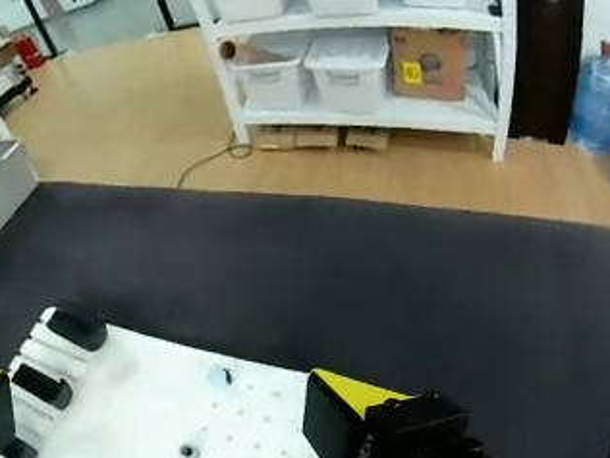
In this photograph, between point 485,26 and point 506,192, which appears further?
point 506,192

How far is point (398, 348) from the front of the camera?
0.293 m

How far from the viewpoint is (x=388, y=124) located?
61.94 inches

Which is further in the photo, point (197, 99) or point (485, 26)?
point (197, 99)

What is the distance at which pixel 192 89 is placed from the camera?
7.556 ft

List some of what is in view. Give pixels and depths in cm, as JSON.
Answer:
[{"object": "board", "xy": [178, 451], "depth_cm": 24.0}]

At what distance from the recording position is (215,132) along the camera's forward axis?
1935 millimetres

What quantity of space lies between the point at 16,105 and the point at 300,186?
2928 mm

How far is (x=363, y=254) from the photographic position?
359 mm

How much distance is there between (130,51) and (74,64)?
26.00 inches

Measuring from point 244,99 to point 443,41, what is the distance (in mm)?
897

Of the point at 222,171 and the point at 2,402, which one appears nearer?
the point at 2,402

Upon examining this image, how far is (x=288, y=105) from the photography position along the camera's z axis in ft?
5.409

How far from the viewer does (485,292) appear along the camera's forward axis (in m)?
0.316

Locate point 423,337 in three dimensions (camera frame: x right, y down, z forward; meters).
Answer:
(0.095, 0.079, 0.297)

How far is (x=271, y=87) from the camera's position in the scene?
158.9 centimetres

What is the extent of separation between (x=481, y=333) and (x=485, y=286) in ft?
0.143

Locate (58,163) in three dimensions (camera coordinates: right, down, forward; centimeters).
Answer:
(-136.4, -38.8, 198.2)
